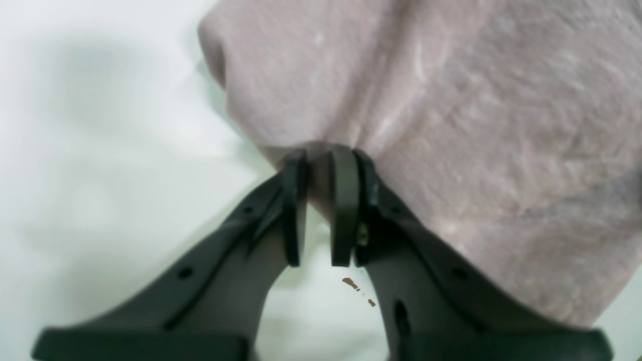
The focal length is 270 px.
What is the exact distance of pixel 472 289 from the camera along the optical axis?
0.057 metres

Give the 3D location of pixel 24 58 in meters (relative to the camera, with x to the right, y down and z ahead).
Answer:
(-0.122, -0.050, 0.107)

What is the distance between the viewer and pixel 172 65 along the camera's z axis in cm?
10.5

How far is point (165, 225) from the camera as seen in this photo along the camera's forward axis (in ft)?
0.424

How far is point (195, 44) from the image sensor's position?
102mm

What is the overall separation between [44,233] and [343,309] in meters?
0.157

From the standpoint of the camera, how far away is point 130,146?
0.381ft

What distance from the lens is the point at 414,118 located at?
4.70 inches

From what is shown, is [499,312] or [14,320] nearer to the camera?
[499,312]

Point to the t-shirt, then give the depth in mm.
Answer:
[451,125], 122 mm

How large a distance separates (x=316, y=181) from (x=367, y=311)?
0.077 m

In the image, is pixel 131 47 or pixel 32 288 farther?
pixel 32 288

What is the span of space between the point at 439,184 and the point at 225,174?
0.096 metres

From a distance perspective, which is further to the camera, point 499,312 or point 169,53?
point 169,53

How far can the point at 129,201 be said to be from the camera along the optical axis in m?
0.125

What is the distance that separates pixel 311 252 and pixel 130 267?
95 mm

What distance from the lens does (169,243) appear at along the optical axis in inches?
5.23

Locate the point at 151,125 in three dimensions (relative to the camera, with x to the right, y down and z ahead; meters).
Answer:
(-0.073, -0.024, 0.112)
